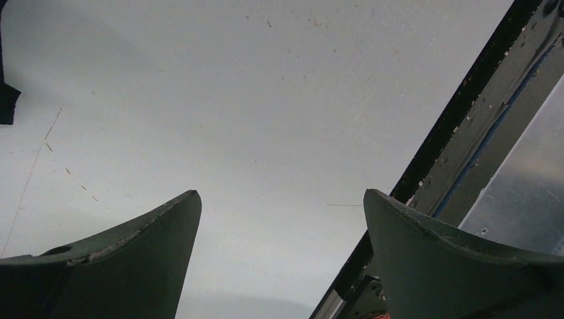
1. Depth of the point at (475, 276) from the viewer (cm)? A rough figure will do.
6
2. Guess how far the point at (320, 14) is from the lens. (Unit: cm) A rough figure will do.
23
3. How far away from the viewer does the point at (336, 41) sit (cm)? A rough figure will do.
25
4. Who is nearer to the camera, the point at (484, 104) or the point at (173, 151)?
point at (173, 151)
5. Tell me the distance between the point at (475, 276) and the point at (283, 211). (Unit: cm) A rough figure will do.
23
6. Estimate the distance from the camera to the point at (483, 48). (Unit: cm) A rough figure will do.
32
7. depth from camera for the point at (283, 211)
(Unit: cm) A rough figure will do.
28
